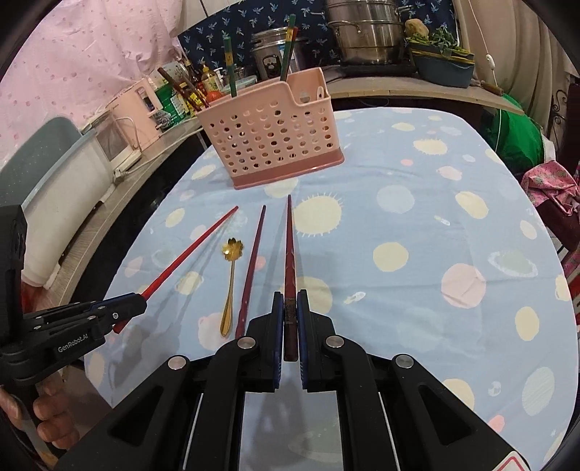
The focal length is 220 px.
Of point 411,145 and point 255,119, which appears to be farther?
point 411,145

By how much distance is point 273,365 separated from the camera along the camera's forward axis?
0.226 feet

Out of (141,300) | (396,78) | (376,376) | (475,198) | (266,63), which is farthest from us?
(266,63)

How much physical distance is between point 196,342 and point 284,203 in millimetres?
203

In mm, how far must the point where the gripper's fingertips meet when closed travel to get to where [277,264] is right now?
111

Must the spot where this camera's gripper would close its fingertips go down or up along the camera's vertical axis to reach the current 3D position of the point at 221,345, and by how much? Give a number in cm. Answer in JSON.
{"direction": "down", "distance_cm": 6.2}

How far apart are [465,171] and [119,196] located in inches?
25.74

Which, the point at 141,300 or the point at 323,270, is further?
the point at 323,270

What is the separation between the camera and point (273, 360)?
0.232ft

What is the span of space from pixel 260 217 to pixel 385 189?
0.540 feet

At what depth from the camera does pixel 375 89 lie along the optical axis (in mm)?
475

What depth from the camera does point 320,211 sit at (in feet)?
0.879

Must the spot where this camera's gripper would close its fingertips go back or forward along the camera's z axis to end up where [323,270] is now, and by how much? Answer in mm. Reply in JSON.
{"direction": "forward", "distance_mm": 88}

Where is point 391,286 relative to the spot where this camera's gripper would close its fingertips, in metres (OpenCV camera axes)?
(0.088, 0.002, 0.054)

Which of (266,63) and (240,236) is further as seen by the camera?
(266,63)

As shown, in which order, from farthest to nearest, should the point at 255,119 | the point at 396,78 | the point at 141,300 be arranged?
the point at 396,78, the point at 255,119, the point at 141,300

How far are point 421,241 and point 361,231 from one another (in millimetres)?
65

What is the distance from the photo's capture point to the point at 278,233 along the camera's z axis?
0.873 feet

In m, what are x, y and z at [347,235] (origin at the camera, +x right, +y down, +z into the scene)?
(0.059, -0.009, 0.234)

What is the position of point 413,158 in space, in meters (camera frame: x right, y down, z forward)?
(0.184, -0.127, 0.285)

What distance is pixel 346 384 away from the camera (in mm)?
54

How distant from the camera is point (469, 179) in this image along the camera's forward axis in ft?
0.749

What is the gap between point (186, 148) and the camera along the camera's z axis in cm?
64.8

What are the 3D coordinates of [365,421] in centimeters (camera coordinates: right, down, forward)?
(1.8, 4.4, 4.0)

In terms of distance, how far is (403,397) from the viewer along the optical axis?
0.156ft

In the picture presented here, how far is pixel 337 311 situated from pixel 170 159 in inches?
27.31

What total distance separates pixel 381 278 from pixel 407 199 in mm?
112
